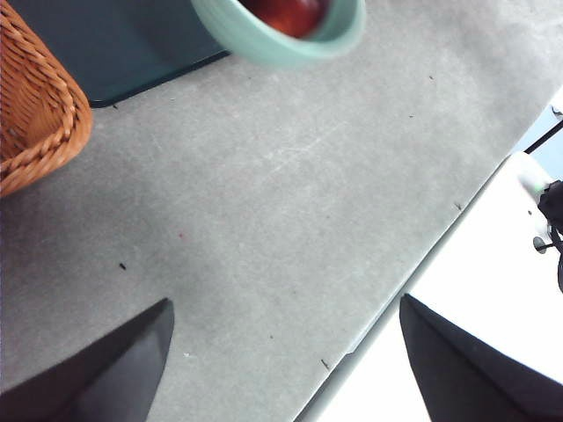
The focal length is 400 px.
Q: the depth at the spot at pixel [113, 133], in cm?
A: The camera is 29 centimeters from the spot at pixel [113, 133].
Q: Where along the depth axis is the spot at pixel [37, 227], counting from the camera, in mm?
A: It's about 252 millimeters away.
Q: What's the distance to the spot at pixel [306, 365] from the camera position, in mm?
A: Its depth is about 291 millimeters.
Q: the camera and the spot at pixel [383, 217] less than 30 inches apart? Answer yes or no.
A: yes
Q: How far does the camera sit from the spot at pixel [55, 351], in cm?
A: Maybe 23 centimeters.
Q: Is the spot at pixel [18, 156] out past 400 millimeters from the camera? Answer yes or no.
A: no
